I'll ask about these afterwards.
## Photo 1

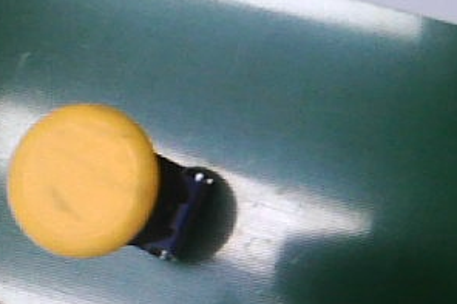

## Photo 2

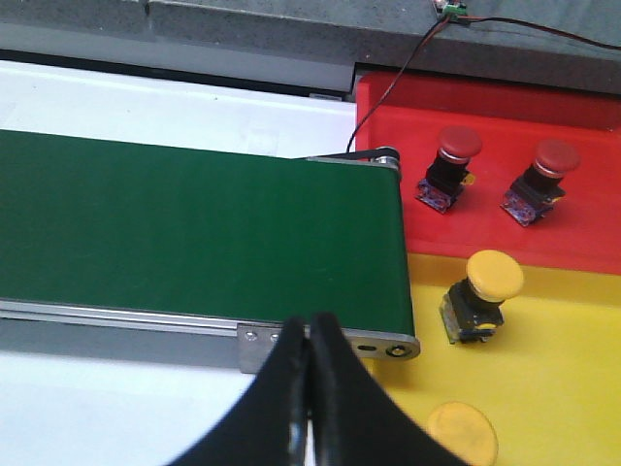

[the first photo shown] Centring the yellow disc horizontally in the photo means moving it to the right.
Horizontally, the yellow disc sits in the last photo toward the right.
